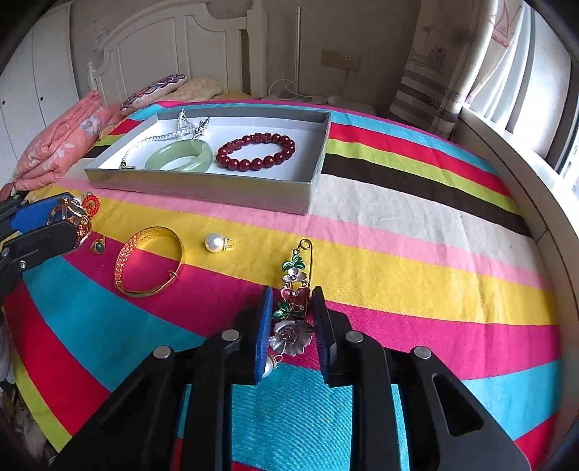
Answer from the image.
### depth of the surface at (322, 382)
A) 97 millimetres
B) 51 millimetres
A) 97 millimetres

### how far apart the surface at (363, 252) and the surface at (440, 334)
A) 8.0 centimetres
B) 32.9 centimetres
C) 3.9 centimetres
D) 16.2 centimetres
A) 8.0 centimetres

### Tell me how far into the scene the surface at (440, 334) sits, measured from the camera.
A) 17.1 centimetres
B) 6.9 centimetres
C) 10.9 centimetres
C) 10.9 centimetres

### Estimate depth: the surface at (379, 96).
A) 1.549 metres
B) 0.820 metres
B) 0.820 metres

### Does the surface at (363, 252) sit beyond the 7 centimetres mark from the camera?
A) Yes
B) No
A) Yes

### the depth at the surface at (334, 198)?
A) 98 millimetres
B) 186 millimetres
B) 186 millimetres

